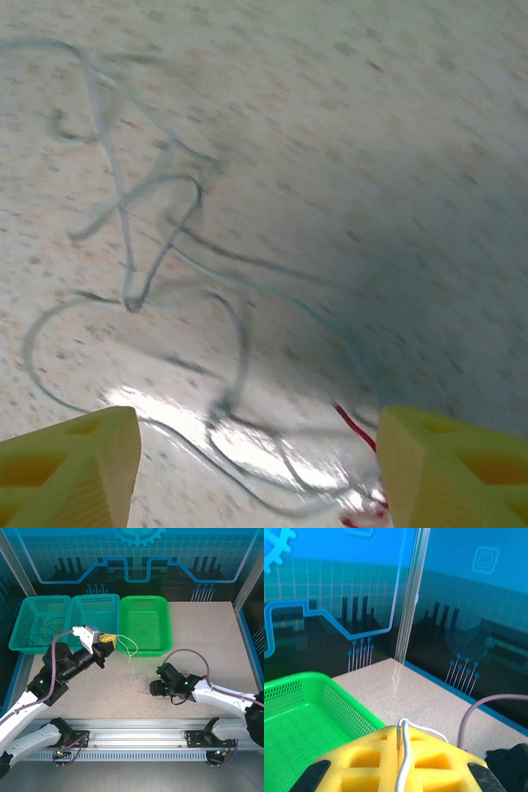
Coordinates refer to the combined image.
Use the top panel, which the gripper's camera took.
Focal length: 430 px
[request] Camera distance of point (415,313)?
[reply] ~134 millimeters
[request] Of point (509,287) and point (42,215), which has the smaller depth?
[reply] point (509,287)
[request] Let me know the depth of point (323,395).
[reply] ~140 millimeters
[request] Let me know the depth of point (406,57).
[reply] ~136 millimeters
